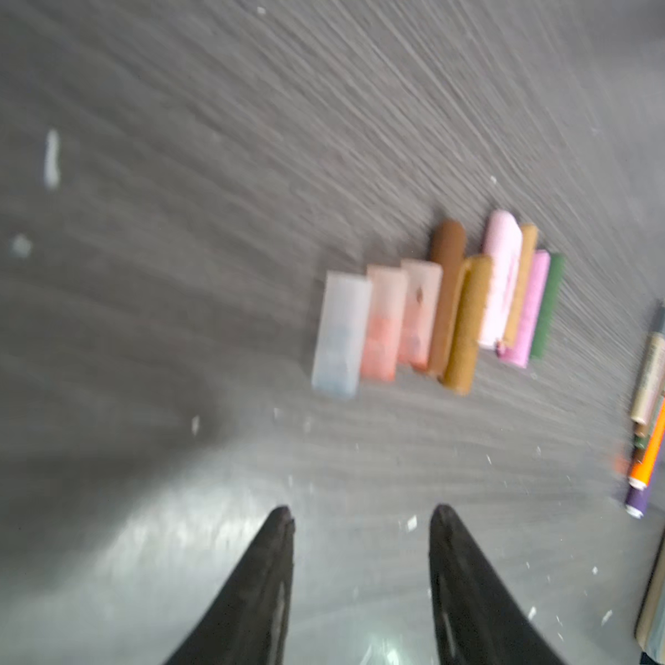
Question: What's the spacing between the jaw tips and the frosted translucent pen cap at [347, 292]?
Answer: 6.4 centimeters

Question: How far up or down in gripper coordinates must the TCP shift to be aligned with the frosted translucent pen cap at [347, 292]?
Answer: up by 4.1 centimeters

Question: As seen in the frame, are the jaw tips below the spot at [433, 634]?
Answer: no

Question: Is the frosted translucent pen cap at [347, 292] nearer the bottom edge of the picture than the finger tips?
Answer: no

